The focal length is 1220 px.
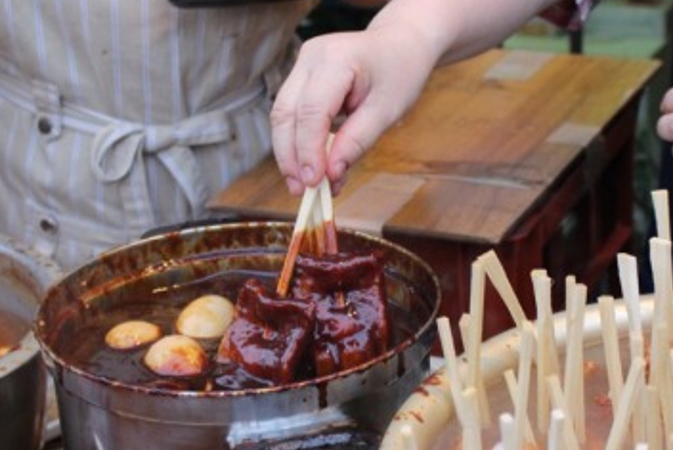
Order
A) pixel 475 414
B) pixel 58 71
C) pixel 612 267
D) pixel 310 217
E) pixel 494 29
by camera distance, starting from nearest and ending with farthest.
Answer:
pixel 475 414 → pixel 310 217 → pixel 494 29 → pixel 58 71 → pixel 612 267

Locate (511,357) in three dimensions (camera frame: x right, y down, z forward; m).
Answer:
(0.15, 0.11, 1.02)

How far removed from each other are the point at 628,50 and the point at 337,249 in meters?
2.45

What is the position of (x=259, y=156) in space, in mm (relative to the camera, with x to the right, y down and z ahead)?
(-130, -116, 2064)

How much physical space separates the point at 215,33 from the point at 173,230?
2.45ft

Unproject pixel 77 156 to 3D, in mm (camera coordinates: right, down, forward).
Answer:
(-418, -111, 2000)

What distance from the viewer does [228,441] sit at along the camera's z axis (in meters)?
0.94

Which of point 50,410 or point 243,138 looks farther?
point 243,138

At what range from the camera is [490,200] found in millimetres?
1750

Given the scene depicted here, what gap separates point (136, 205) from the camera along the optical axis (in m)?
1.99

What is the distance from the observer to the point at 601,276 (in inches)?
89.1

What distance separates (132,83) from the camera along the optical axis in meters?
1.93

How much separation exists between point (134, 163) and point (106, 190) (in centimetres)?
8

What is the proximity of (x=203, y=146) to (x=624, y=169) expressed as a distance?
843 millimetres

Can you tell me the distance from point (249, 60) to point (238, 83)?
4 centimetres

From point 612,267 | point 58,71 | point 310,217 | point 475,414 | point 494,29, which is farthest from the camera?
point 612,267

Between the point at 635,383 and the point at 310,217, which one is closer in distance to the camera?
the point at 635,383

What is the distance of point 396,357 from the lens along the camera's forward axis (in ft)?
3.21

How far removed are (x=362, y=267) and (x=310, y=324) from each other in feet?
0.27

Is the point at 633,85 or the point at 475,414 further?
the point at 633,85

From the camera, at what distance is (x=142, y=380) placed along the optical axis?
1041 mm

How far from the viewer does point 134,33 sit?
6.22 ft

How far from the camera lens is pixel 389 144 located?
2.01 meters
